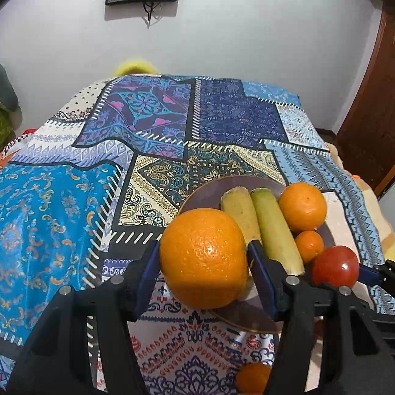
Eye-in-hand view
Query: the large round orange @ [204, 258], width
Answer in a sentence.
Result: The span of the large round orange @ [204, 258] from edge to edge is 5.2 centimetres.
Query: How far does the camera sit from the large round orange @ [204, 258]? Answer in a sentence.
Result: The picture puts the large round orange @ [204, 258] at a depth of 9.7 centimetres.
